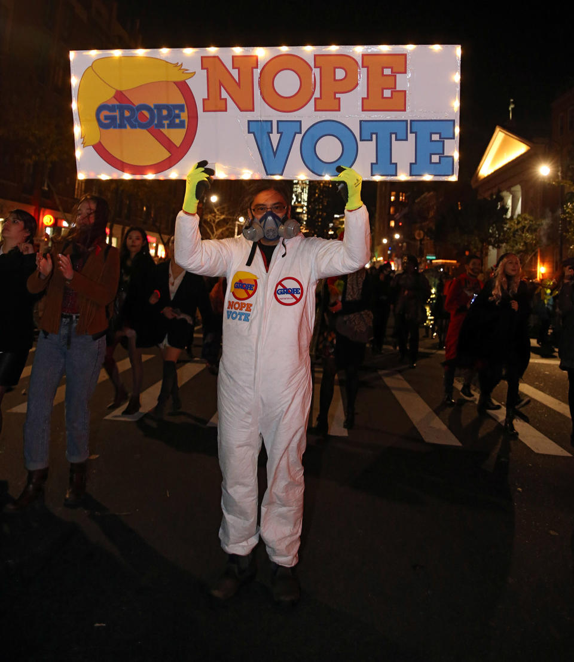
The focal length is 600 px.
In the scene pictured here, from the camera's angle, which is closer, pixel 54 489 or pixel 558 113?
pixel 54 489

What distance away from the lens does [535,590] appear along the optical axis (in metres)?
3.22

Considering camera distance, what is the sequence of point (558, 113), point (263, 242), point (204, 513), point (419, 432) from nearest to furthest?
point (263, 242)
point (204, 513)
point (419, 432)
point (558, 113)

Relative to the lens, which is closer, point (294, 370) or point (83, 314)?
point (294, 370)

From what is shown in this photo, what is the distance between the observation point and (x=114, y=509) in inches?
161

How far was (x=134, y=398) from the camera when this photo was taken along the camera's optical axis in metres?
6.80

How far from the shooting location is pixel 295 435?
3.11m

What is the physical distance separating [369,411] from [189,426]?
2.44m

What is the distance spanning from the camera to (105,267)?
4.32 metres

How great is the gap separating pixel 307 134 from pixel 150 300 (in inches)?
118

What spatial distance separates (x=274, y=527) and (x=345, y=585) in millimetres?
507

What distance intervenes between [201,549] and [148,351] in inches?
352

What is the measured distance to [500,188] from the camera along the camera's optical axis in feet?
193

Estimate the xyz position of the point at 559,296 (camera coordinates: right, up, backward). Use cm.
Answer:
(296, 38, -649)

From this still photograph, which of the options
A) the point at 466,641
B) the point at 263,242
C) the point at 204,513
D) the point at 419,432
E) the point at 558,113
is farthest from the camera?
the point at 558,113

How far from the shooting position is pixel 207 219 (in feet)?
151

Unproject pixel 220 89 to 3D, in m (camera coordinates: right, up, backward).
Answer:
(-0.52, 1.89, -4.66)

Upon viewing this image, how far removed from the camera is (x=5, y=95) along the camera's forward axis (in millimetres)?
23016

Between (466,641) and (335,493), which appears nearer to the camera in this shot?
(466,641)

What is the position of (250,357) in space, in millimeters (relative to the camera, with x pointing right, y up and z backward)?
(-186, -137, -3072)

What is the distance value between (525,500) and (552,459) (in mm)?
1403

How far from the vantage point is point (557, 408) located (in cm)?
832

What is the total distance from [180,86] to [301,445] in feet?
10.1
